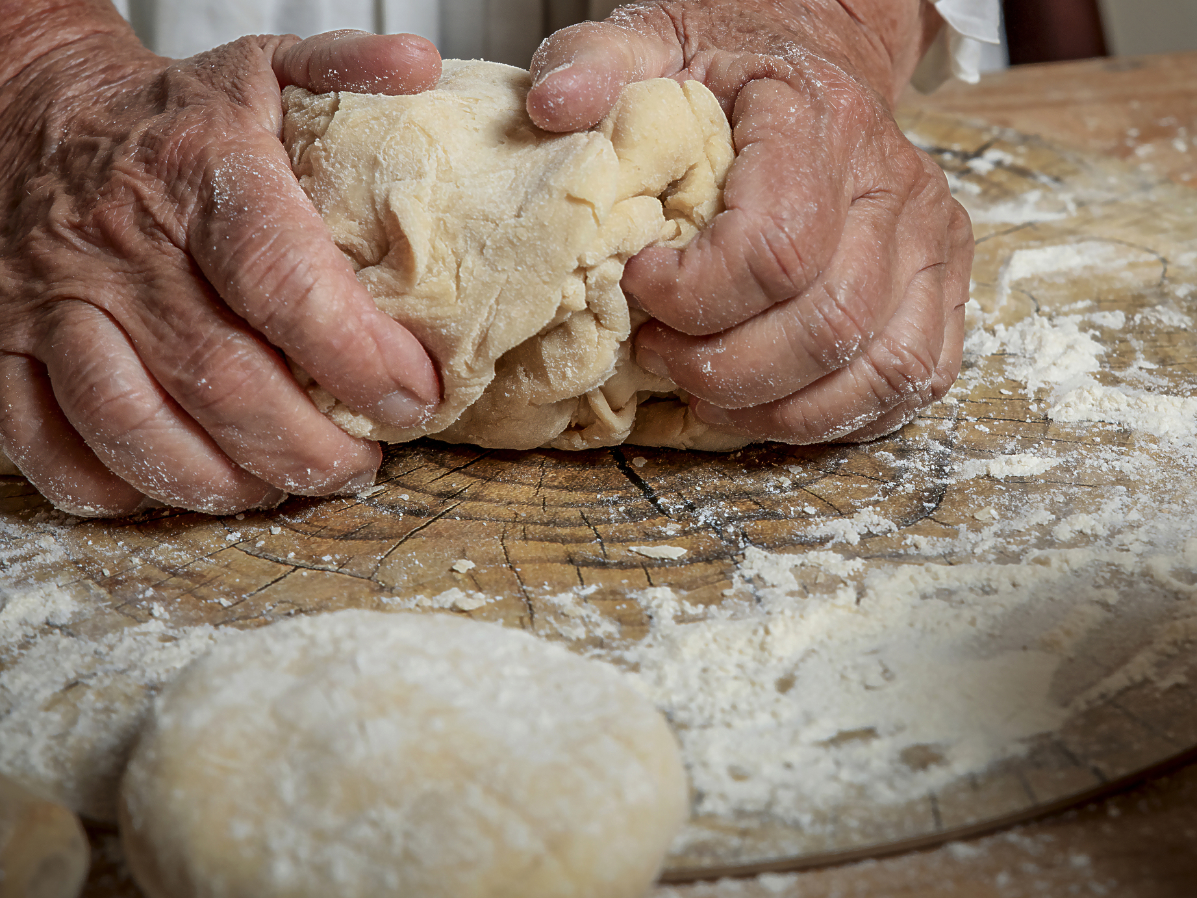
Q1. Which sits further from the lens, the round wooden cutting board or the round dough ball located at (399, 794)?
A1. the round wooden cutting board

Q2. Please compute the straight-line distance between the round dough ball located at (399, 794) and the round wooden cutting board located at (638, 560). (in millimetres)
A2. roughly 135 mm

